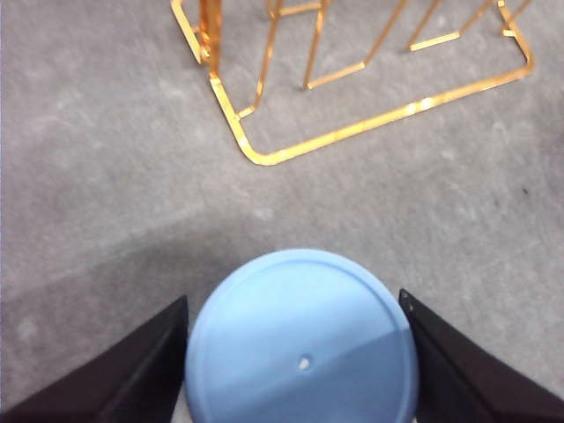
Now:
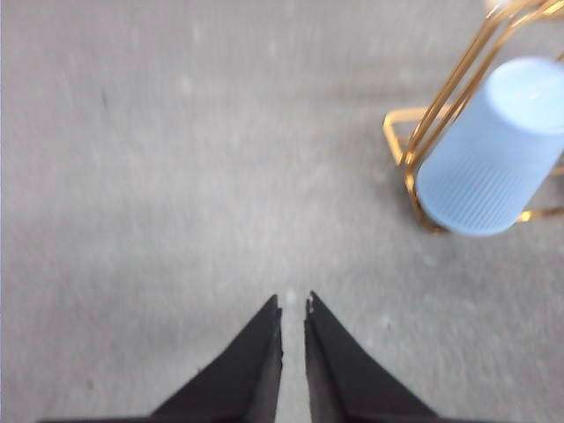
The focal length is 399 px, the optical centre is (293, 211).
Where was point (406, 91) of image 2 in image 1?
out of view
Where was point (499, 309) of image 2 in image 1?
[367, 262]
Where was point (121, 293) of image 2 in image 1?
out of view
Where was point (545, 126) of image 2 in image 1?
out of view
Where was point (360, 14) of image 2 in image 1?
out of view
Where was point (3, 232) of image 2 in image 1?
out of view
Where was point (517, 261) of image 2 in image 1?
[388, 184]
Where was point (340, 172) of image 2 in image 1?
[103, 94]
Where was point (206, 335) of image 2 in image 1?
out of view
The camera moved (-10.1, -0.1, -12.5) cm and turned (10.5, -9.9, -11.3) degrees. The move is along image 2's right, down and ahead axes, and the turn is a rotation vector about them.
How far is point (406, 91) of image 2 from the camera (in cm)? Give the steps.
In image 1: out of view, so can't triangulate
Depth by eye ≈ 43.8 cm
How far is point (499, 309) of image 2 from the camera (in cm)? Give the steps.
In image 1: (367, 262)
Lens distortion: small
Corrected for the turn = (367, 262) rotated by (-10.5, 9.9, 11.3) degrees = (426, 365)
Parallax in x = 426 − 499 = -73 px
Pixels from centre = 426 − 293 = 133 px
Depth = (focal length × move right − pixels from centre × move ahead) ÷ parallax = (399 × (-10.1) − 133 × (-12.5)) ÷ (-73) = (-4029.9 − (-1662.5)) ÷ (-73) = -2367.4 ÷ (-73) = 32.4 cm
